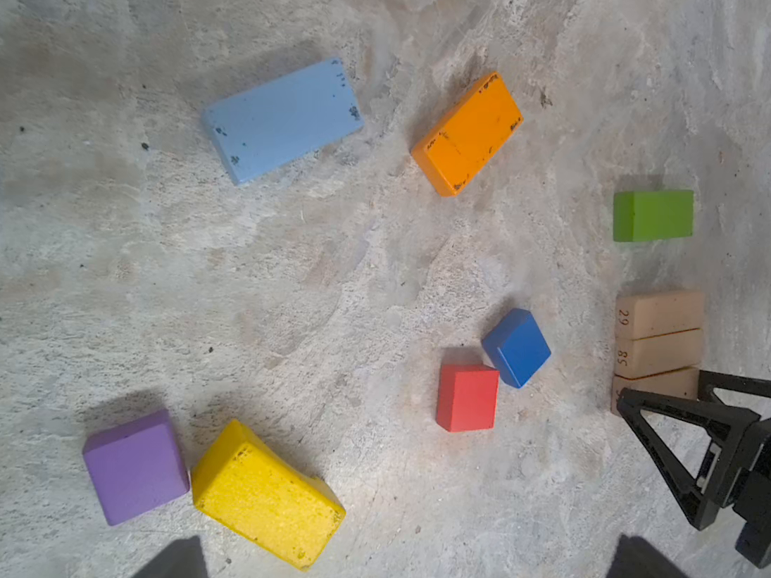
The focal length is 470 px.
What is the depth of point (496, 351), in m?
0.261
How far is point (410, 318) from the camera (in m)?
0.245
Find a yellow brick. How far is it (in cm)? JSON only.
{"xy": [267, 495], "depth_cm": 19.0}
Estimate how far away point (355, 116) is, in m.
0.206
